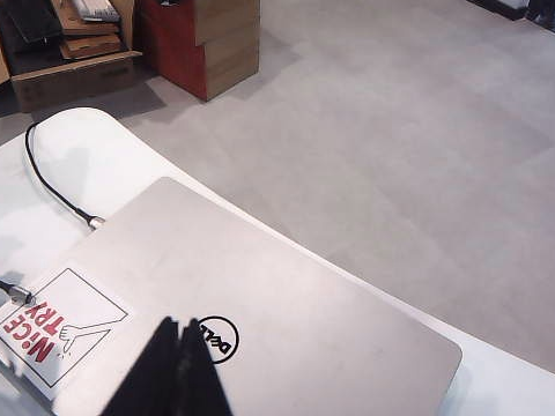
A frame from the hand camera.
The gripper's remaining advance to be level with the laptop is 211 millimeters.
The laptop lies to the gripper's right.
